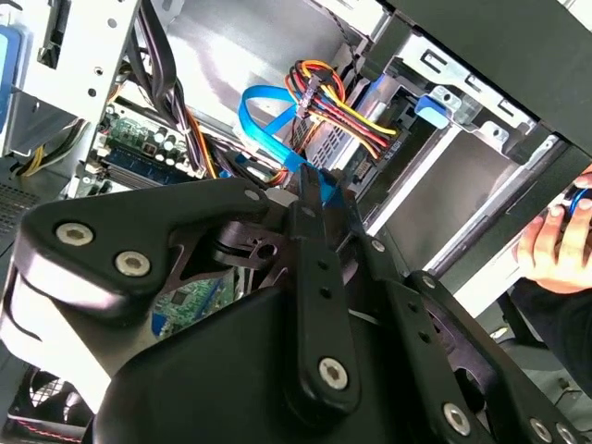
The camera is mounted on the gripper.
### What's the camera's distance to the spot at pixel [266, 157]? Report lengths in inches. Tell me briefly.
Around 11.2 inches.

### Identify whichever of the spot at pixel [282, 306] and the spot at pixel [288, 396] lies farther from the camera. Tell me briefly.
I'd go with the spot at pixel [282, 306].

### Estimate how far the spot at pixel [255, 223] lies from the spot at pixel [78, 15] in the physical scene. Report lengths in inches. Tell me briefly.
That's roughly 4.3 inches.

